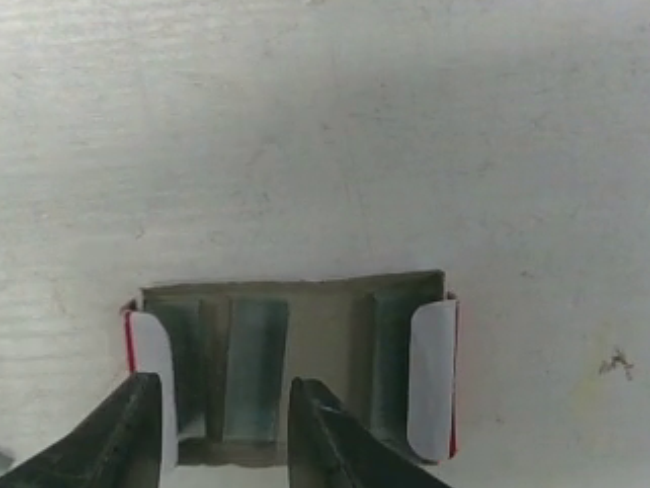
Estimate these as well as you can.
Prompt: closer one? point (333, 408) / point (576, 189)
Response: Point (333, 408).

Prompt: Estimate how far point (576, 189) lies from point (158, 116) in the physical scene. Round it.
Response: About 9cm.

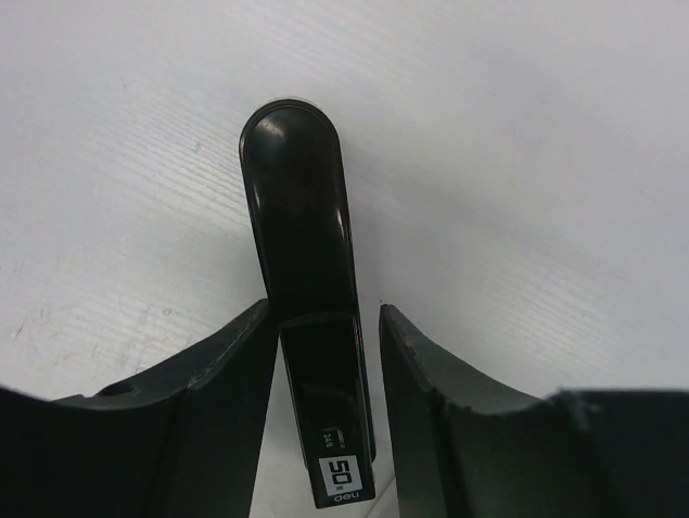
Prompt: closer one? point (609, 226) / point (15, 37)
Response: Point (15, 37).

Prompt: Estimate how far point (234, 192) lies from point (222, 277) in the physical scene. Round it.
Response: About 3cm.

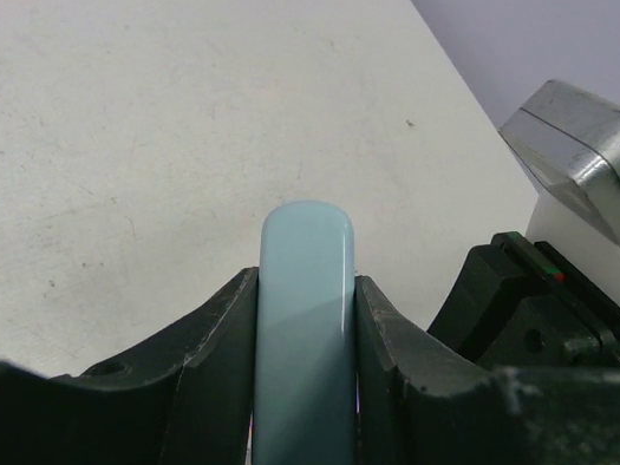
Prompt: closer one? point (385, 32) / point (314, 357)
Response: Point (314, 357).

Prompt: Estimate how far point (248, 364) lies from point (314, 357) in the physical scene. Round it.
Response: About 2cm.

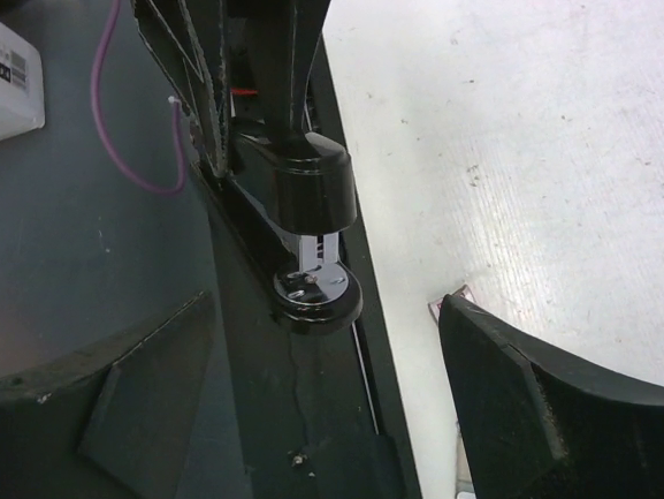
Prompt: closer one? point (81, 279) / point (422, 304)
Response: Point (422, 304).

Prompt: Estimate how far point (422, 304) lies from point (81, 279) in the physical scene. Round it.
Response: About 40cm.

